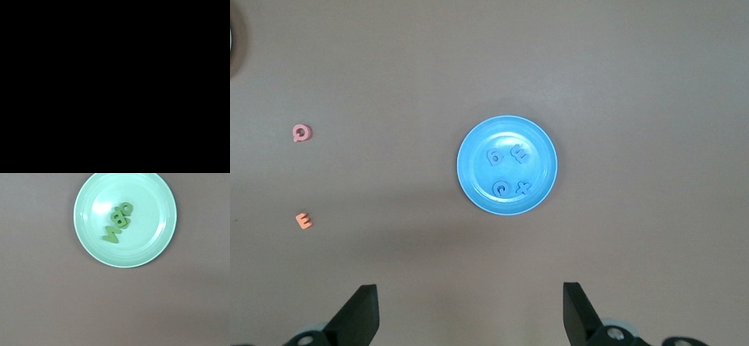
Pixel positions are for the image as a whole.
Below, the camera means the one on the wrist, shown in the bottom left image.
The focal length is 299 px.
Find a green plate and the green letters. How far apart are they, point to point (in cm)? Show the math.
Green plate: pixel (156, 192), depth ≈ 58.3 cm
Green letters: pixel (117, 223), depth ≈ 59.1 cm
Difference in the image plane ≈ 9.6 cm
Depth difference = 59.1 − 58.3 = 0.8 cm
Straight-line distance = √(difference in the image plane² + depth difference²) = √(9.6² + 0.8²) = 9.6 cm
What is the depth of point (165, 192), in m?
0.57
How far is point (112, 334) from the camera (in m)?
0.64
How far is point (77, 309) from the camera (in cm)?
63.5
